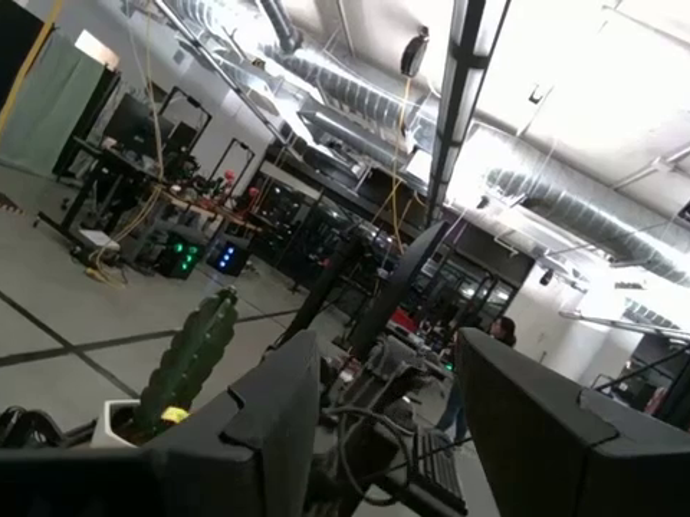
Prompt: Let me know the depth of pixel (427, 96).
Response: Somewhere near 451.6 centimetres.

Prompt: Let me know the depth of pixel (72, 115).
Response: Somewhere near 520.7 centimetres.

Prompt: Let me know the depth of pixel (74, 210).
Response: Somewhere near 443.5 centimetres.

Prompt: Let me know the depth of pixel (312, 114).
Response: Somewhere near 559.4 centimetres.

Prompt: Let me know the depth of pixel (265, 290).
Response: Somewhere near 584.9 centimetres.

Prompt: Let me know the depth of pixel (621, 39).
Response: Somewhere near 265.1 centimetres.

